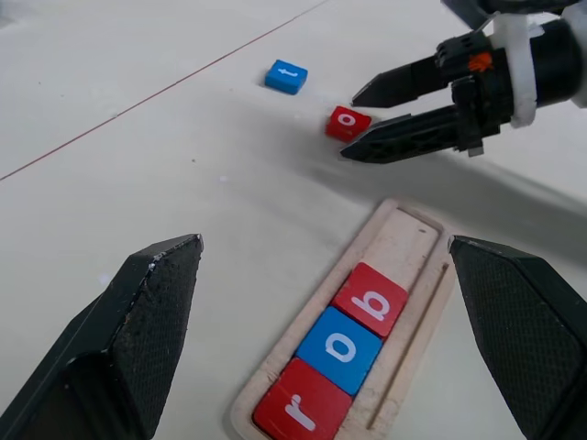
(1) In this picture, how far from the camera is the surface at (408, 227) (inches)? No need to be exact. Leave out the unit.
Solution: 9
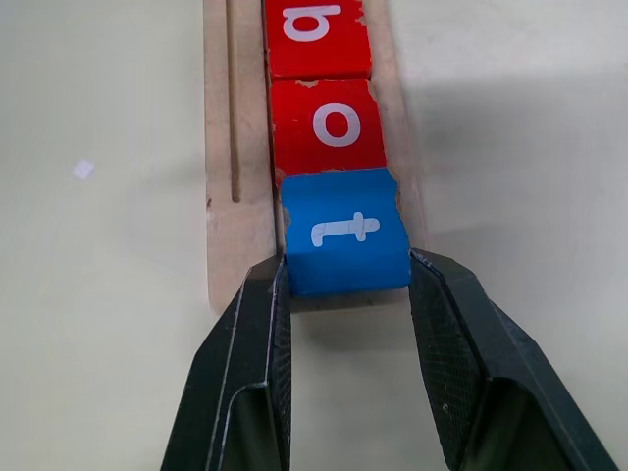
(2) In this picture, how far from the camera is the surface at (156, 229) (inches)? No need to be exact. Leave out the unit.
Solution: 4
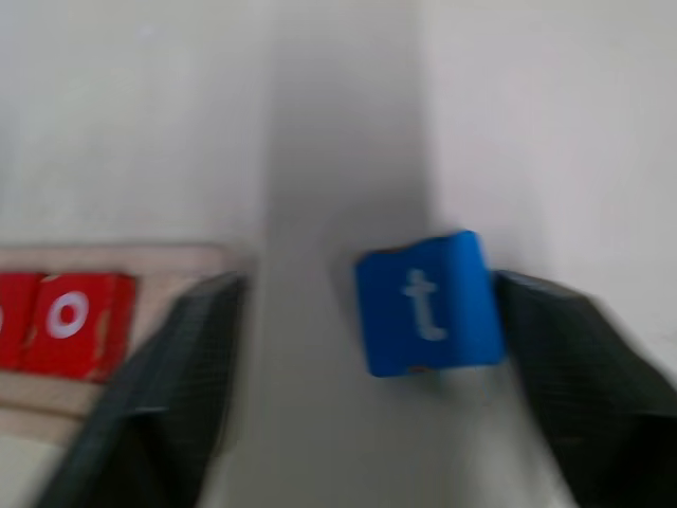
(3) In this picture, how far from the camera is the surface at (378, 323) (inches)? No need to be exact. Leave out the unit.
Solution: 4
